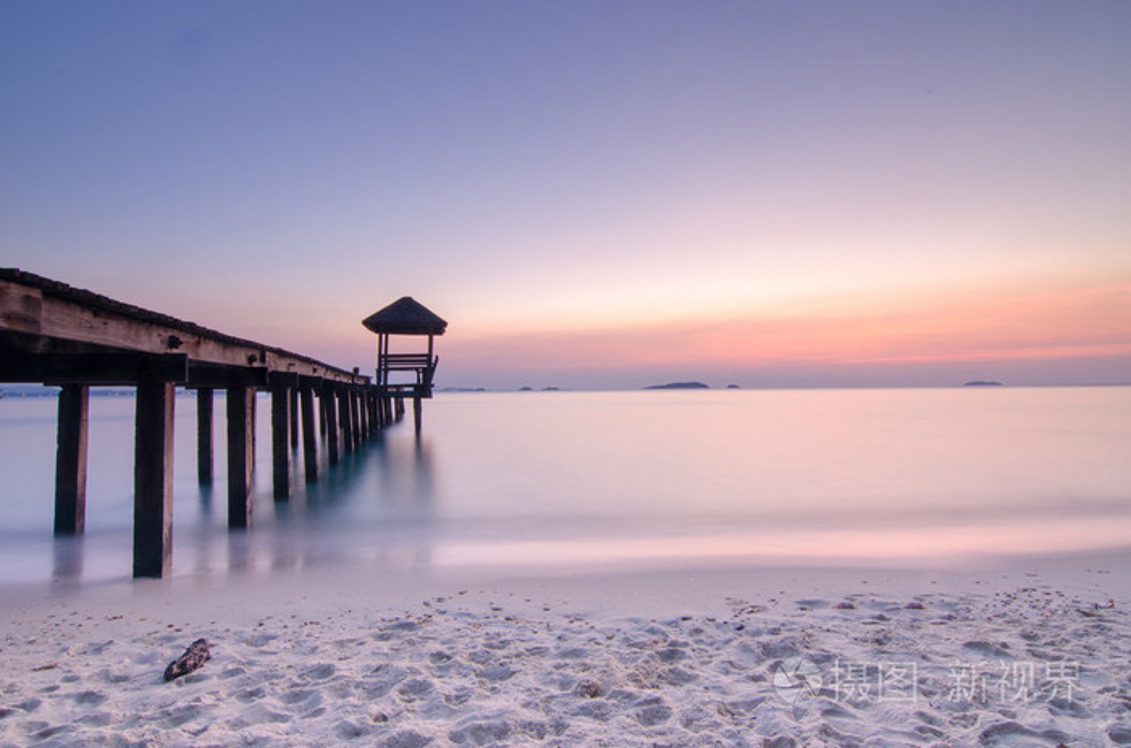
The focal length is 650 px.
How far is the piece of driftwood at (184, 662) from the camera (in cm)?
348.0
